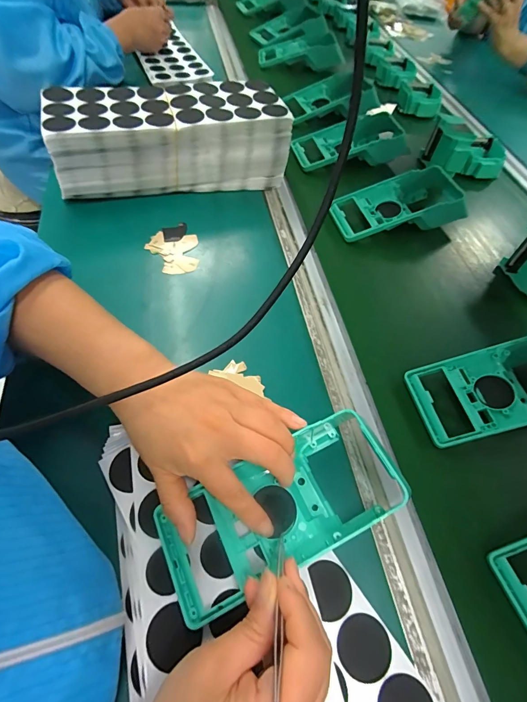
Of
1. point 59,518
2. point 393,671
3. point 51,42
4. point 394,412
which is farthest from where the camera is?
point 51,42

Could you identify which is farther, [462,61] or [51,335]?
[462,61]

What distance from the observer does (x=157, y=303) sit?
15.79 inches

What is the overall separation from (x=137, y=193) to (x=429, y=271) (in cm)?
41.0

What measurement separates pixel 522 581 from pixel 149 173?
0.57 m

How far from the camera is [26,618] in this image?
186 mm

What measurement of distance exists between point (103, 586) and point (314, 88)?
826 mm

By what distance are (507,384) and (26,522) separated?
0.41 metres

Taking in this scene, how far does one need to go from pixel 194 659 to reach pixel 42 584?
8.9 cm

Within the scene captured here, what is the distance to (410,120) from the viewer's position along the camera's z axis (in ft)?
2.30

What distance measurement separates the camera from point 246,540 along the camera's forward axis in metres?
0.26

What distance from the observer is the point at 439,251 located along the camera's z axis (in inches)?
19.08

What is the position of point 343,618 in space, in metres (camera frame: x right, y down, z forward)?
(0.055, 0.181, 0.246)

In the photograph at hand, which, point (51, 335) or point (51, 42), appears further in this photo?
point (51, 42)

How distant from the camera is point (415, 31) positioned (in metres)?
0.98

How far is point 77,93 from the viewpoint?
0.45 m

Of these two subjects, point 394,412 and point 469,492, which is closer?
point 469,492

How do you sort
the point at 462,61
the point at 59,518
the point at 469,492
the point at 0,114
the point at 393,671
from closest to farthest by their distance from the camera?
the point at 59,518, the point at 393,671, the point at 469,492, the point at 0,114, the point at 462,61

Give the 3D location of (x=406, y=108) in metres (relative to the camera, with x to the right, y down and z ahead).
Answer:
(0.287, -0.488, 0.697)

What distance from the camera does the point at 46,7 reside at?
0.54 m

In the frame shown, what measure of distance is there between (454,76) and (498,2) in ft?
0.45

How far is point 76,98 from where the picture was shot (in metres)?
0.45

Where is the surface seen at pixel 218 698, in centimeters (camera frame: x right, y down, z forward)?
(-2.1, 16.2, 17.2)
